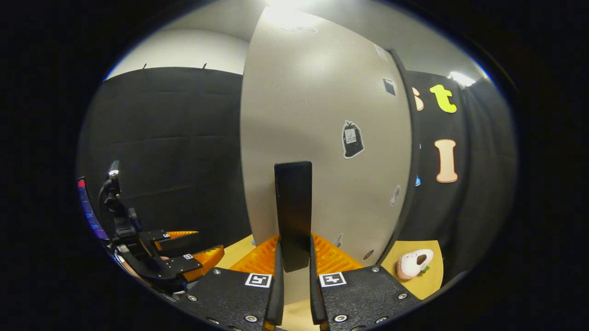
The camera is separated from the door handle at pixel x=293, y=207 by 115 millimeters.
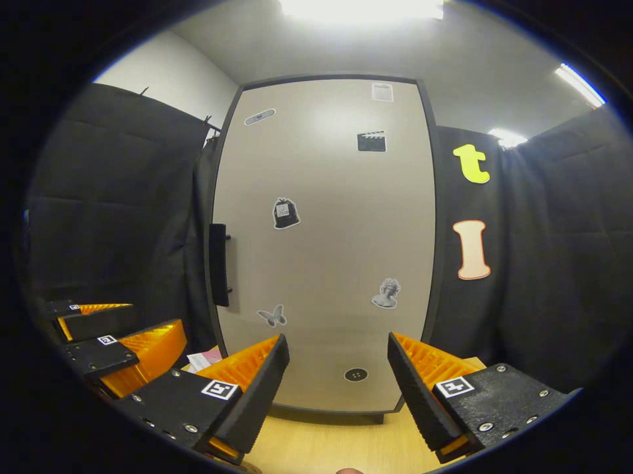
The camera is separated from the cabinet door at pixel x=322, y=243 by 314 millimeters.
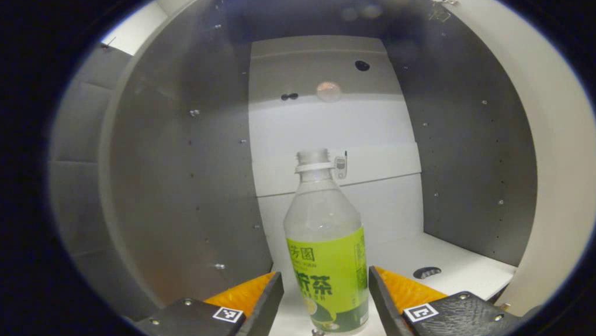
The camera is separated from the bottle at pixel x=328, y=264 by 114 millimeters.
